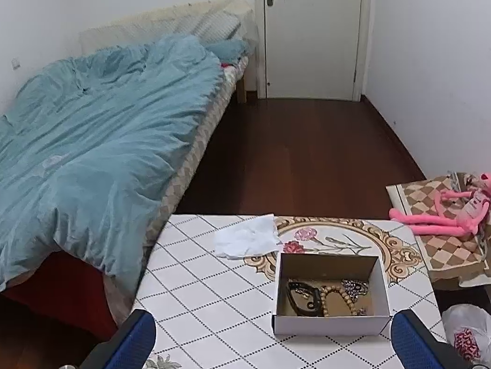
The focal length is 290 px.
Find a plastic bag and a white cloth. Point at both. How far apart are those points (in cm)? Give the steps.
Plastic bag: pixel (473, 338), depth ≈ 66.1 cm
White cloth: pixel (246, 235), depth ≈ 60.0 cm
Gap across the image ≈ 73.3 cm
Depth gap = 66.1 - 60.0 = 6.1 cm
Distance = √(gap across the image² + depth gap²) = √(73.3² + 6.1²) = 73.6 cm
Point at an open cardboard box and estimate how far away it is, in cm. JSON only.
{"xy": [332, 324], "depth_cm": 41.3}
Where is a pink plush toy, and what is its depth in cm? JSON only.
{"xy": [470, 224], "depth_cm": 79.3}
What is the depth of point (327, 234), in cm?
61.3
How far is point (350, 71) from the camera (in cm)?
220.4
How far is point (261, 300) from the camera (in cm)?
50.0
